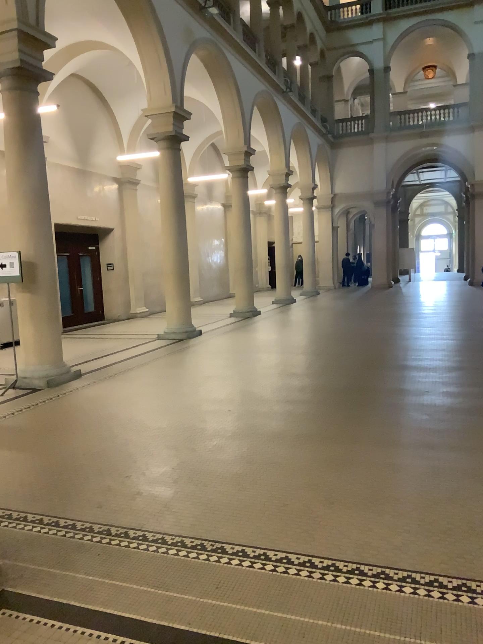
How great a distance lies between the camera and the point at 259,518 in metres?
3.24

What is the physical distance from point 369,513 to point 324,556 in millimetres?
567

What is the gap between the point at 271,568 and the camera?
2697 mm

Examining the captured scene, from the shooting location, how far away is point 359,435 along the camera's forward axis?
458cm

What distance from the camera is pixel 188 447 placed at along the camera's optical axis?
447cm

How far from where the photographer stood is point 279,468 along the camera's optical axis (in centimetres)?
399

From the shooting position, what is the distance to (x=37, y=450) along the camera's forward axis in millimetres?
4531

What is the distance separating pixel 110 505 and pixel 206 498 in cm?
62

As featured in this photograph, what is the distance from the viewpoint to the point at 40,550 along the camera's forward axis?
2973mm

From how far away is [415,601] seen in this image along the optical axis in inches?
94.9

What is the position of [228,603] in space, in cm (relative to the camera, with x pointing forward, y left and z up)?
(243, 5, -132)

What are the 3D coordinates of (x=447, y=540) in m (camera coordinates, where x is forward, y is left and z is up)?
(2.89, -1.12, -1.22)

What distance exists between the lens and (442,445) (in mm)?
4223

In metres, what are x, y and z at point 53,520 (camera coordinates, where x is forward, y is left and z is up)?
(3.31, 1.16, -1.27)
